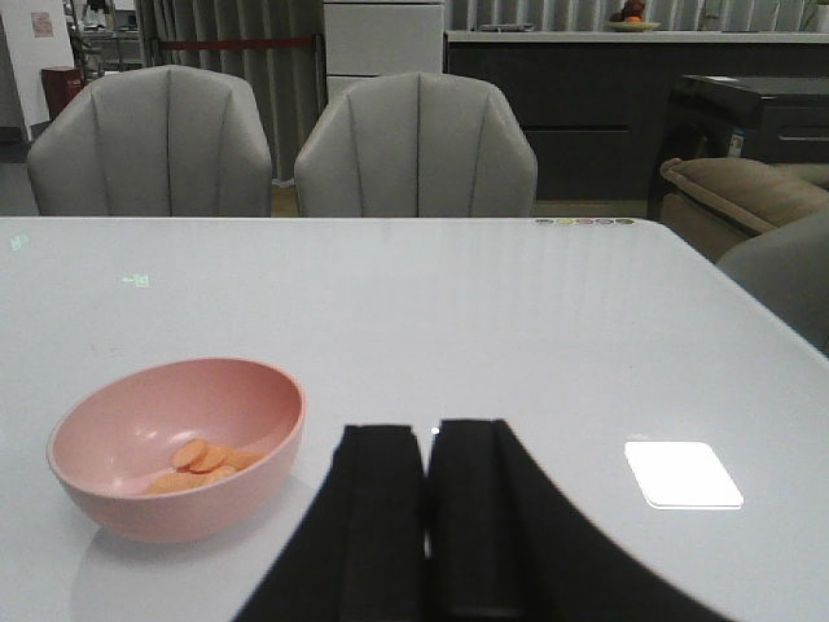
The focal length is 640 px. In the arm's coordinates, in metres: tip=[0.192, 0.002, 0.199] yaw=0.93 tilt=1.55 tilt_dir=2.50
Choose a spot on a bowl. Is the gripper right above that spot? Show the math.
Bowl: at (117, 441)
Spot straight below the gripper: (426, 471)
Error right in the image ≈ -0.187 m
Error up in the image ≈ 0.227 m
Image right, in the arm's axes = (cos(yaw), sin(yaw)) = (cos(0.93), sin(0.93)) = (0.598, 0.802)
Image up, in the arm's axes = (-sin(yaw), cos(yaw)) = (-0.802, 0.598)
Move = error right * image right + error up * image up = -0.187 * (0.598, 0.802) + 0.227 * (-0.802, 0.598) = (-0.294, -0.014) m
Target = tip + move = (0.192, 0.002) + (-0.294, -0.014) = (-0.102, -0.012) m
Length of the move = sqrt((-0.294)^2 + (-0.014)^2) = 0.294 m
Lined up (within 0.02 m)? 0.294 >= 0.02, so no
